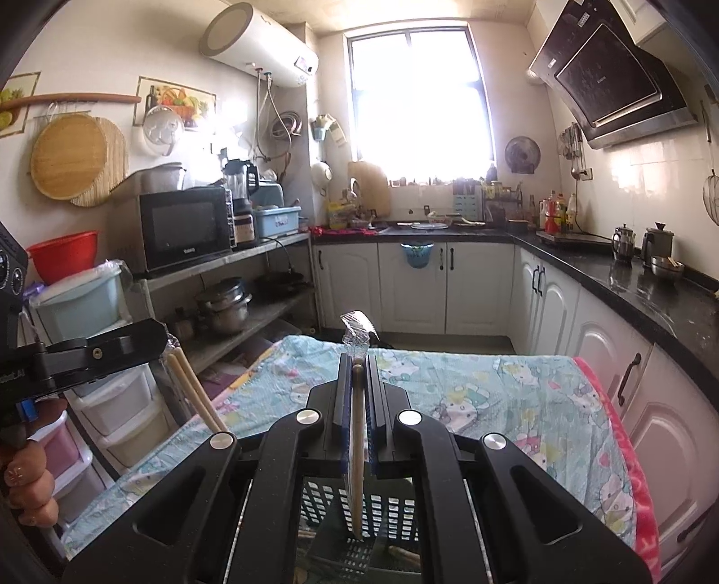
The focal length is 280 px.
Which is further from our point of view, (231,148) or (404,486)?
(231,148)

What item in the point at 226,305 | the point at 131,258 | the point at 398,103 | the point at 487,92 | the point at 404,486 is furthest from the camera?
the point at 398,103

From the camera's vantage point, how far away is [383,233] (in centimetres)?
160.1

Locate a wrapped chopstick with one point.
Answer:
(357, 449)

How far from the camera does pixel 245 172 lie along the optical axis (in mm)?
1141

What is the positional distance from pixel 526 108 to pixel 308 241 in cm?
196.8

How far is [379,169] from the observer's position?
197.4 cm

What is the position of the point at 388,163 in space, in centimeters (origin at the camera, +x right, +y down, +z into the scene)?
(24.6, -105.5, 201.6)

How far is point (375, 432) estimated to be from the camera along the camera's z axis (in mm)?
75

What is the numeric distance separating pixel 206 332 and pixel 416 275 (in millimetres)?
1173

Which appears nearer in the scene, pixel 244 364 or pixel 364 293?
pixel 244 364

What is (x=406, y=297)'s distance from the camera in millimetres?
1663

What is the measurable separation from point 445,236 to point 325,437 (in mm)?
1539

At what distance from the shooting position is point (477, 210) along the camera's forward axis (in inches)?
71.86

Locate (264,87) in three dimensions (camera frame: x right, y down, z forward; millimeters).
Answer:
(-626, -1383, 1372)

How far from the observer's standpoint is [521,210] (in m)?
1.650

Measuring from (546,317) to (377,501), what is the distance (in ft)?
3.464

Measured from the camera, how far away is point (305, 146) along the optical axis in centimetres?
177.8

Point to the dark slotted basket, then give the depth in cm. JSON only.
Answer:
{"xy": [328, 499], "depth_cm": 20.9}
